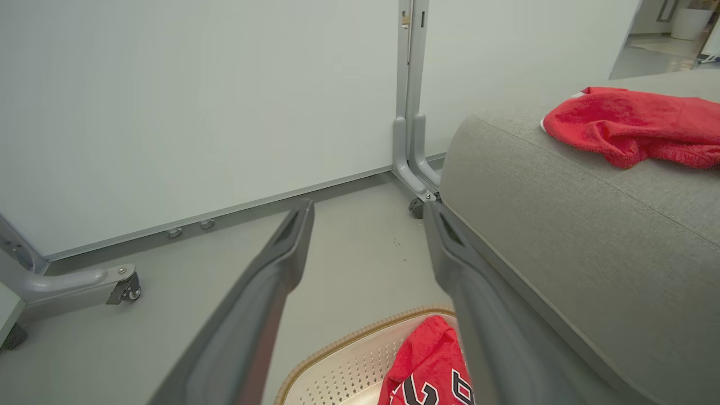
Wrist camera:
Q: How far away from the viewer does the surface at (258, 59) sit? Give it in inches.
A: 23.0 inches
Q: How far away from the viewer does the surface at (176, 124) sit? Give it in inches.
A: 23.1 inches
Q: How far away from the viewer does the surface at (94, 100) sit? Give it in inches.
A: 19.8 inches
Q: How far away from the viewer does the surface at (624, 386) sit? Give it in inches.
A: 14.3 inches
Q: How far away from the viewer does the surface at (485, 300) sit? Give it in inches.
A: 2.7 inches
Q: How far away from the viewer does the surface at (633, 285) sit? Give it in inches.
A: 12.6 inches
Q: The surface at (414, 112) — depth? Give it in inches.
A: 31.9 inches
